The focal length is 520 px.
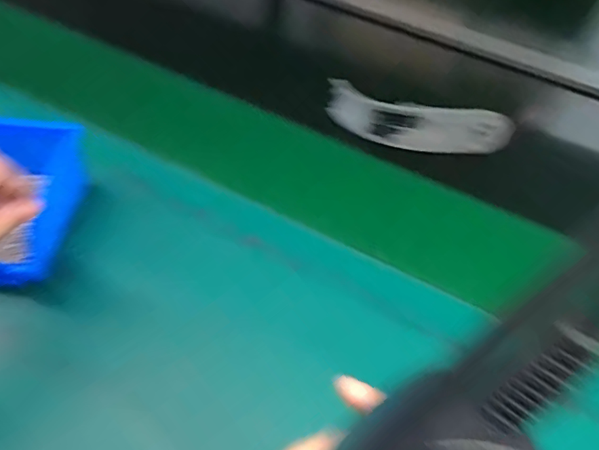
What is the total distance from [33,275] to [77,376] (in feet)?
0.35

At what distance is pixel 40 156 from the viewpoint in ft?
1.52

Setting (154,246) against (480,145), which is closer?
(154,246)

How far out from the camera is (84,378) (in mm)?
477

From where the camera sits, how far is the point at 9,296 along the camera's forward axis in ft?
1.40

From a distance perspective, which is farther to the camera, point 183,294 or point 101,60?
point 101,60

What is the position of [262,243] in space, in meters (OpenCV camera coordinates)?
(-0.037, 0.019, 0.513)

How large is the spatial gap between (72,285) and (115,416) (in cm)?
14.0

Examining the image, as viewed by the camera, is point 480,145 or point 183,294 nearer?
point 183,294

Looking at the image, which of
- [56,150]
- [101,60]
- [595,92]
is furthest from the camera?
[101,60]

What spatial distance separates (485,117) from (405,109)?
0.286 ft

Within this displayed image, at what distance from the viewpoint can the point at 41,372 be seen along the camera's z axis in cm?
45.8

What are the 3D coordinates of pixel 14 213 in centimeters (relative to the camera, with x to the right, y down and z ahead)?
(-20.0, -0.8, 36.1)

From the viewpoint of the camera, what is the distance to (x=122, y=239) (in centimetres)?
48.3

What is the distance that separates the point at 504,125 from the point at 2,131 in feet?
1.64

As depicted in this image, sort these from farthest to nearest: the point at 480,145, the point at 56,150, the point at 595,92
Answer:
the point at 595,92 > the point at 480,145 > the point at 56,150

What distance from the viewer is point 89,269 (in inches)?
18.28

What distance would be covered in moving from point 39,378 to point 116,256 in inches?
4.98

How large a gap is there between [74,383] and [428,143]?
44.0cm

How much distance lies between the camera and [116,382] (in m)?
0.49

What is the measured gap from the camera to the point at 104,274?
1.520 ft

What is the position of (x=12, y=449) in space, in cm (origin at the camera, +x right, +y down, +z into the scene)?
(-25.6, 19.9, 45.8)

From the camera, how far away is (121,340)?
18.92 inches
